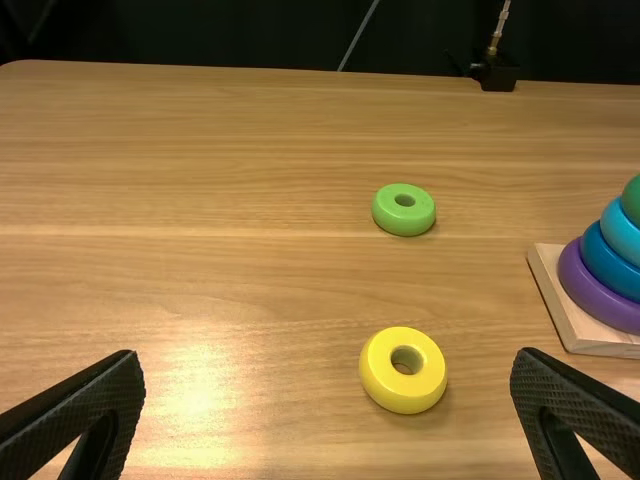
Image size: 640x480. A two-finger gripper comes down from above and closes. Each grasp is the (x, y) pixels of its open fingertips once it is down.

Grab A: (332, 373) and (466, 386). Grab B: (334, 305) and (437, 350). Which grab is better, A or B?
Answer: A

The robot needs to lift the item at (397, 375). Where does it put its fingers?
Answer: [[343, 351], [459, 404]]

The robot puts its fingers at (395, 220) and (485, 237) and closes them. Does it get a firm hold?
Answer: No

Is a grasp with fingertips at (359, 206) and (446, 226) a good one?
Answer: Yes

